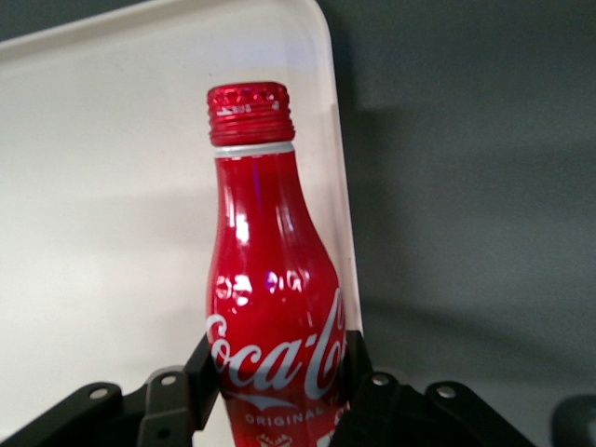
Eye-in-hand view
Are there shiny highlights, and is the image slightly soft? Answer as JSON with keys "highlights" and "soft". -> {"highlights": true, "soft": true}
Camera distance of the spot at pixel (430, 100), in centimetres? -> Approx. 16.4 centimetres
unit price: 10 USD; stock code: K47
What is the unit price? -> The unit price is 10 USD.
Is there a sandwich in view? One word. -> No
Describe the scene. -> A red Coca-Cola bottle with a red cap lies on or over a white tray with a rounded corner, on a dark grey surface. Black gripper fingers close in on the bottle from both sides at the bottom of the view.
